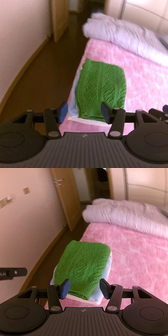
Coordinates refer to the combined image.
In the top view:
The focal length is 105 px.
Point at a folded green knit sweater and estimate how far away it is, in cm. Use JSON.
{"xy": [101, 85], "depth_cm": 39.9}
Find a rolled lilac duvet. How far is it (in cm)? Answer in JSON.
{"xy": [121, 32], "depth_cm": 76.3}
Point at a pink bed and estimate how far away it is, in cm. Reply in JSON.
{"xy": [150, 90], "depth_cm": 57.9}
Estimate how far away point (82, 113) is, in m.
0.346
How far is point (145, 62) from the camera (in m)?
0.747
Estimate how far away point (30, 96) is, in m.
1.084
